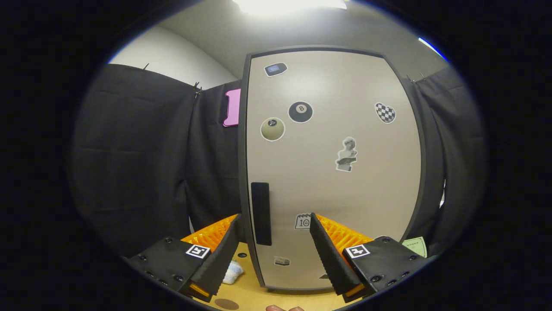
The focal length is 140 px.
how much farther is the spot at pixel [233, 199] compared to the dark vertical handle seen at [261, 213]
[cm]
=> Close to 61.9 cm.
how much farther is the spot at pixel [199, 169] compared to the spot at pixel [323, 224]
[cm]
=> Close to 78.5 cm.
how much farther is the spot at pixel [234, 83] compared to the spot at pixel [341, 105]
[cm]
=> Close to 81.1 cm.
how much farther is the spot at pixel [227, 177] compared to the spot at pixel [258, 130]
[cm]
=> Close to 61.7 cm.
